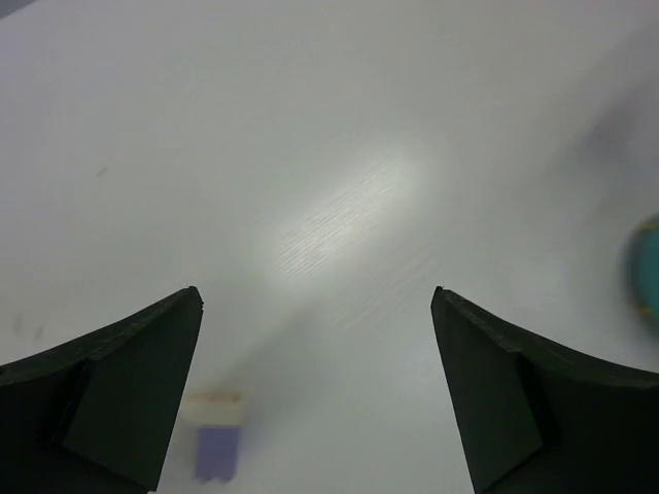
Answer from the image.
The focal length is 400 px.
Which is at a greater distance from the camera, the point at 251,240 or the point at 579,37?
the point at 579,37
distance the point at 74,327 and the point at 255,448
18.1 cm
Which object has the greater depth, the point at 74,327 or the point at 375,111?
the point at 375,111
